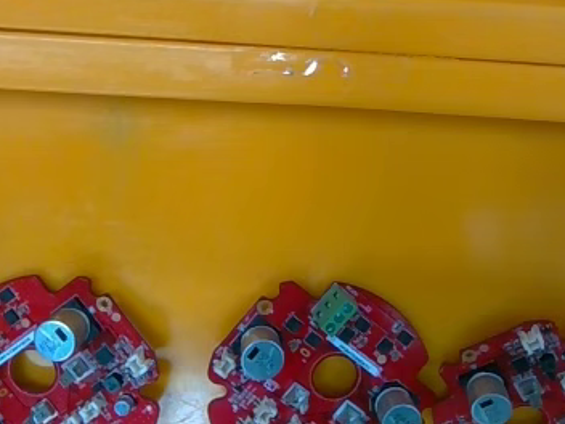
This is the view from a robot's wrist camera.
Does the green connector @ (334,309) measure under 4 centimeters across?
yes

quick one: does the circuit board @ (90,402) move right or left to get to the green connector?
right

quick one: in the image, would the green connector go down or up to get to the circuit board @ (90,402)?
down

